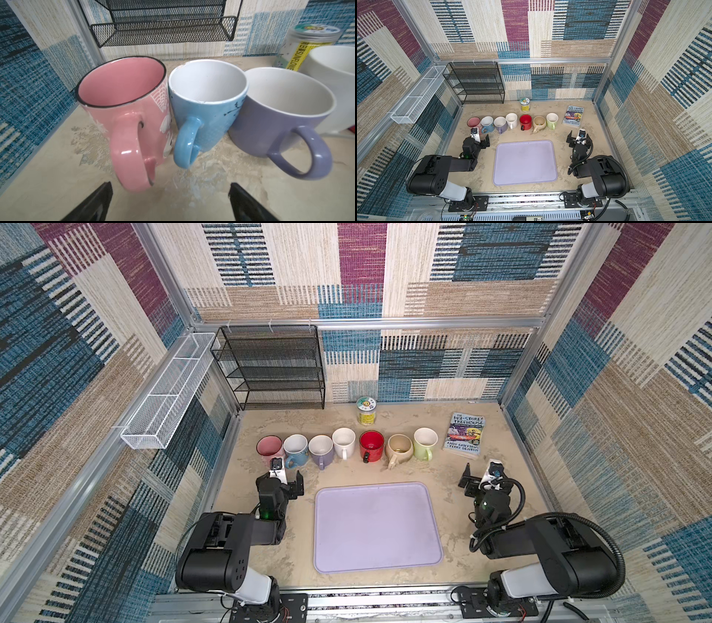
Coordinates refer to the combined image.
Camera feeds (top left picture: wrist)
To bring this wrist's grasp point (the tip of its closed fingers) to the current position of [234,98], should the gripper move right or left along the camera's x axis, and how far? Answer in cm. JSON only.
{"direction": "right", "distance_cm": 5.5}

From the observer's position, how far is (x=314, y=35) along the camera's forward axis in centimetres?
24.7

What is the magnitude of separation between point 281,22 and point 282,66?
155 mm

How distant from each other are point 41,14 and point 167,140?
398 millimetres

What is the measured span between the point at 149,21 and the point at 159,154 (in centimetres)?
37.1

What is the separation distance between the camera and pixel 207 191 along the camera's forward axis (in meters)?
0.15

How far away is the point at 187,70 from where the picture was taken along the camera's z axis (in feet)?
0.53

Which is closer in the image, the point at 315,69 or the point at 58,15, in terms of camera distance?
the point at 315,69

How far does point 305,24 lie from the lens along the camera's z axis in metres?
0.28

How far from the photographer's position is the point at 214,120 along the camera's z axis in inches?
4.57

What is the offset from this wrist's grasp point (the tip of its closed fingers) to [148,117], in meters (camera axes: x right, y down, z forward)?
(-0.019, -0.042, 0.013)

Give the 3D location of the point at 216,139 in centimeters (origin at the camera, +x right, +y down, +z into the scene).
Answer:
(5.5, 3.7, 14.8)

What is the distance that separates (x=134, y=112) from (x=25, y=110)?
0.31m

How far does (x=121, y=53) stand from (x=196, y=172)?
1.431 ft

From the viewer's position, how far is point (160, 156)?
15.7 centimetres

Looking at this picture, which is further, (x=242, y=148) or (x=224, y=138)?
(x=224, y=138)

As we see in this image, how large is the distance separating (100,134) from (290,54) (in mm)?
437

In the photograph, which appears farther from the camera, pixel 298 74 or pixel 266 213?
pixel 298 74

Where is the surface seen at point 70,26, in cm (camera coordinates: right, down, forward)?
(-28.8, -21.8, 35.8)

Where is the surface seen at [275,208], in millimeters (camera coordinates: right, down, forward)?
(114, 103, 134)

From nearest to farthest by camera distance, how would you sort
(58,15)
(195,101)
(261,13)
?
1. (195,101)
2. (58,15)
3. (261,13)

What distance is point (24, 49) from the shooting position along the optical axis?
253mm

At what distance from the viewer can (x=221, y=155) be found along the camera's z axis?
17.9 cm

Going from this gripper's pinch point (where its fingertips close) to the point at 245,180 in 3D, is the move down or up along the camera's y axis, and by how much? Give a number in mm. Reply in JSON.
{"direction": "down", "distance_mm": 35}

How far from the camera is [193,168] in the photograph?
169mm

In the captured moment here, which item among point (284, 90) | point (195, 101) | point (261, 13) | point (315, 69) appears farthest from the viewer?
point (261, 13)

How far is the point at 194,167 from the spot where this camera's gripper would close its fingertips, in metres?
0.09
